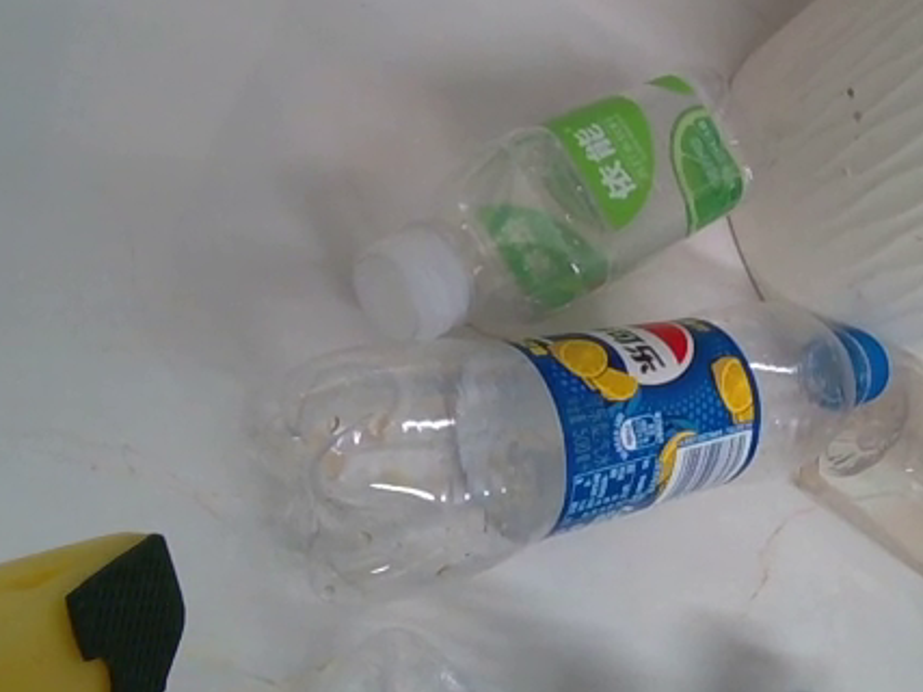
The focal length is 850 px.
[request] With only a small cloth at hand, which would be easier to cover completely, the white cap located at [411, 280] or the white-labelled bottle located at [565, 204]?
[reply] the white cap
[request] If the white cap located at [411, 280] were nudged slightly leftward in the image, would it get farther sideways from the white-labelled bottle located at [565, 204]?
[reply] yes
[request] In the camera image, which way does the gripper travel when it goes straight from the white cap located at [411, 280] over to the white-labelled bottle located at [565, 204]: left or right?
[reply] right
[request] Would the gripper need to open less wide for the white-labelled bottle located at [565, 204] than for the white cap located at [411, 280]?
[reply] no
